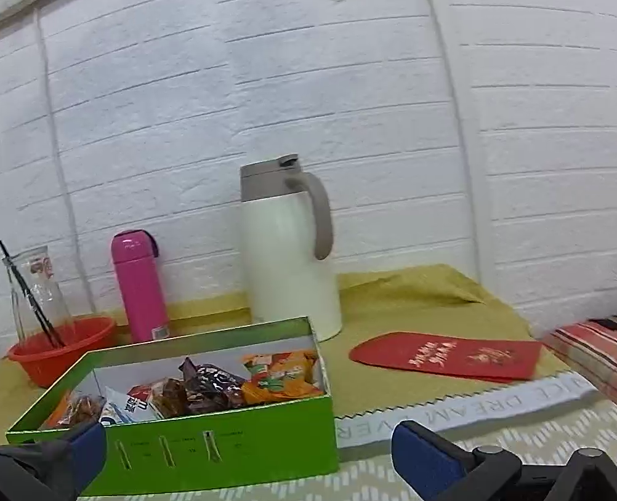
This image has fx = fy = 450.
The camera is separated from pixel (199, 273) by 74.2 cm.
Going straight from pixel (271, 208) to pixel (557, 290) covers 54.6 cm.
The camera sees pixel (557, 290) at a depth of 76.1 cm.
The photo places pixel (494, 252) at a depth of 74.4 cm.
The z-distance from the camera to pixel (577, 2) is 68.2 cm.
